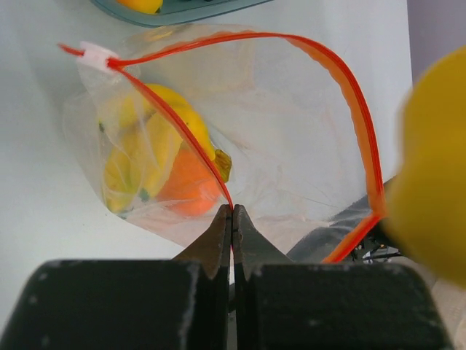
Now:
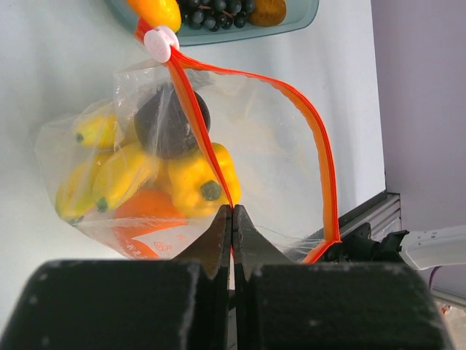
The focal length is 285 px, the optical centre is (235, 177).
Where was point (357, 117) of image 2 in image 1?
[384, 83]
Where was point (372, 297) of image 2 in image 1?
on the gripper
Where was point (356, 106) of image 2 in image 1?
[383, 71]
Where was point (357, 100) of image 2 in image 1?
[385, 64]
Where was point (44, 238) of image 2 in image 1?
[40, 250]
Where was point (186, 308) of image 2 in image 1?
on the gripper
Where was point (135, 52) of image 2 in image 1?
[118, 37]
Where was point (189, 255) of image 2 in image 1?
on the gripper
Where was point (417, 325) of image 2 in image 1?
on the gripper
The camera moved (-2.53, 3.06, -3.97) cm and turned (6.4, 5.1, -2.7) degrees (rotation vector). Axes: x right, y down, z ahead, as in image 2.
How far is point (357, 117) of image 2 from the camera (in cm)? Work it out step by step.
Same point in image 1: (384, 83)
Lens distortion: small
Without the rotation = (384, 83) rotated by (-6.4, -5.1, 2.7) degrees = (353, 126)
Parallax in y = 126 - 117 = 9 px, too small to triangulate
Estimated depth ≈ 70.2 cm
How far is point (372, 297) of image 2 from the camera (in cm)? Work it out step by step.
Same point in image 1: it moves with the camera, so can't triangulate
Estimated depth ≈ 3.2 cm
